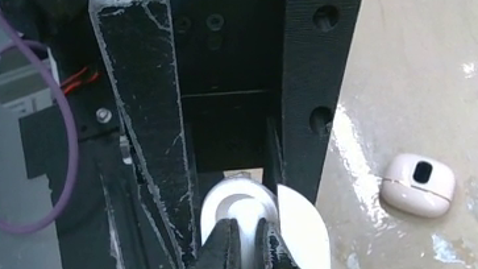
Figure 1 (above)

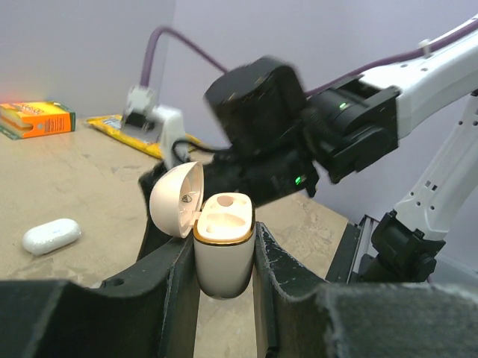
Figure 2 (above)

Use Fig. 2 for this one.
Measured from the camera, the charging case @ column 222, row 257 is 9.9 centimeters away.
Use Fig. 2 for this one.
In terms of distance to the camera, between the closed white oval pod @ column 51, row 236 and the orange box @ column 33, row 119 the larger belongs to the orange box.
